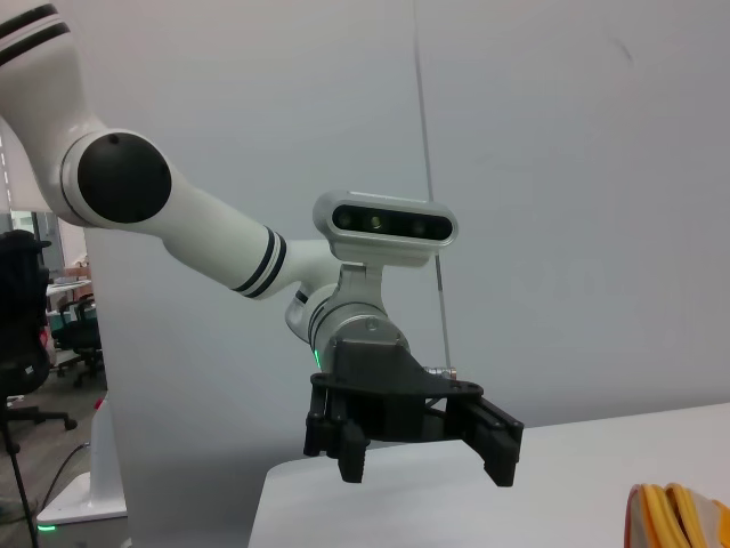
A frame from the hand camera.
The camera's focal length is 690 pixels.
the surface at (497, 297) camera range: 86 cm
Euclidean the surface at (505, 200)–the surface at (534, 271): 9 cm
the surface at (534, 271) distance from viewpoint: 86 cm
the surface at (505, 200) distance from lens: 85 cm
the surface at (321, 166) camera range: 84 cm
